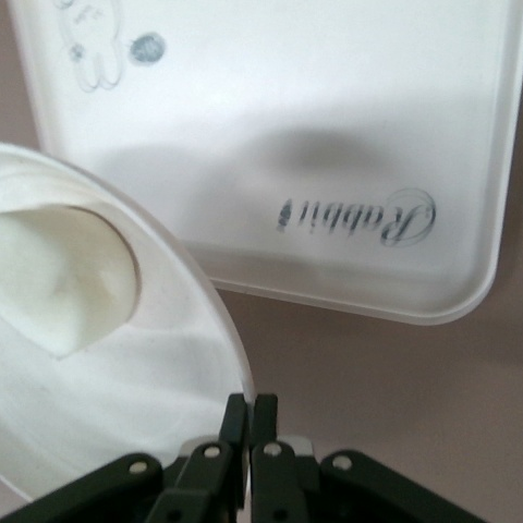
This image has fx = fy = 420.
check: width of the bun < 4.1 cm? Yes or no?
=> no
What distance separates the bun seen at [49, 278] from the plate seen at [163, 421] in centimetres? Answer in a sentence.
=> Between the bun and the plate, the distance is 9.4 cm.
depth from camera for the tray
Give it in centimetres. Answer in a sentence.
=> Looking through the camera, the tray is about 21.1 cm away.
